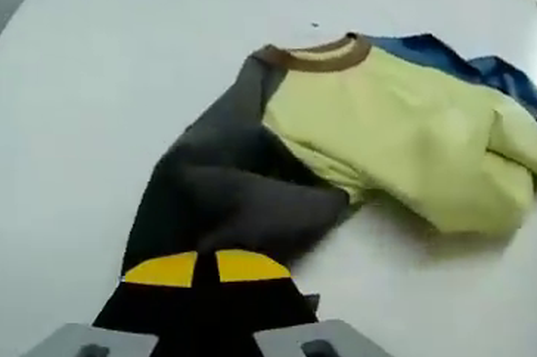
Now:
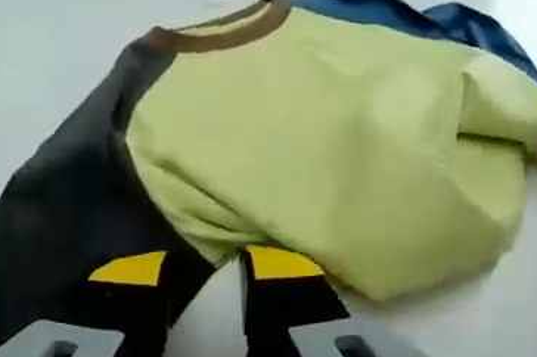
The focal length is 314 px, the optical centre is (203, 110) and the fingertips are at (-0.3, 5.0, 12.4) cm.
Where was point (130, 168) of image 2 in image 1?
[275, 148]
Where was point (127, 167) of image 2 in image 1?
[272, 147]
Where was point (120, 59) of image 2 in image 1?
[245, 67]
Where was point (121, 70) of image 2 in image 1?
[250, 76]
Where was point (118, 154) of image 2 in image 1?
[266, 133]
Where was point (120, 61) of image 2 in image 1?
[245, 69]
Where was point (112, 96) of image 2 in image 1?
[246, 95]
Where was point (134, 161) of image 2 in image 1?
[282, 140]
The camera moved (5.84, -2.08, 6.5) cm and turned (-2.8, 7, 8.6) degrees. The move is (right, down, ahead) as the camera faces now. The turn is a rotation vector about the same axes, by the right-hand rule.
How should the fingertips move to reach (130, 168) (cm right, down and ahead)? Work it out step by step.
Match in image 1: (275, 148)
Lens distortion: small
With the camera's turn undone = (275, 148) rotated by (2.8, -7, -8.6) degrees = (239, 124)
Disparity in x = 239 - 130 = 109 px
Pixels from centre = 239 - 203 = 36 px
Depth = (focal length * move right - pixels from centre * move ahead) / disparity = (314 * 5.84 - 36 * 6.5) / 109 = (1833.76 - 234) / 109 = 1599.76 / 109 = 14.7 cm
Right of the camera = (x - centre x) * depth / focal length = (130 - 203) * 14.7 / 314 = -3.4 cm
Down from the camera = (y - centre y) * depth / focal length = (168 - 110) * 14.7 / 314 = 2.7 cm
Offset = (right, down, depth) - fingertips = (-3.4, 2.7, 14.7) - (-0.3, 5.0, 12.4) = (-3.1, -2.3, 2.3) cm
Would the fingertips close on that exact spot? no
